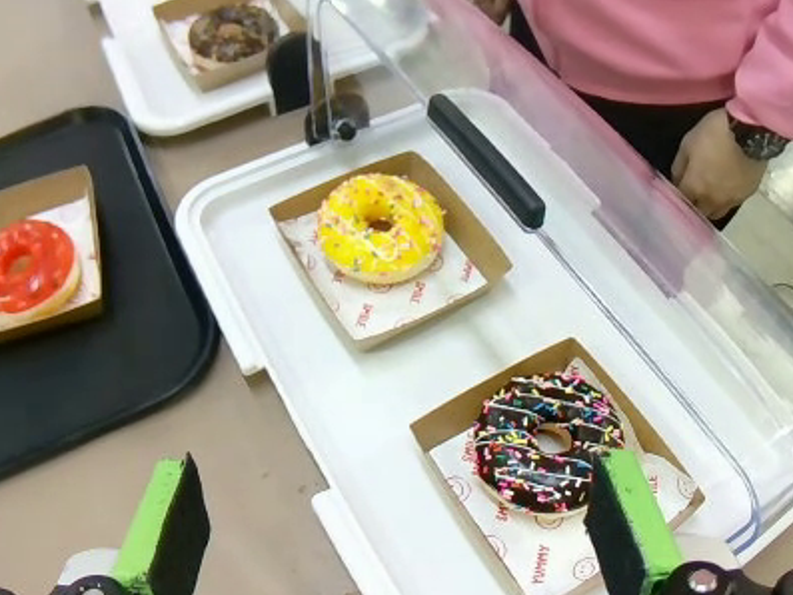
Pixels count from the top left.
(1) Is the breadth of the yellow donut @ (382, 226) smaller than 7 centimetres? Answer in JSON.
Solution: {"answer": false}
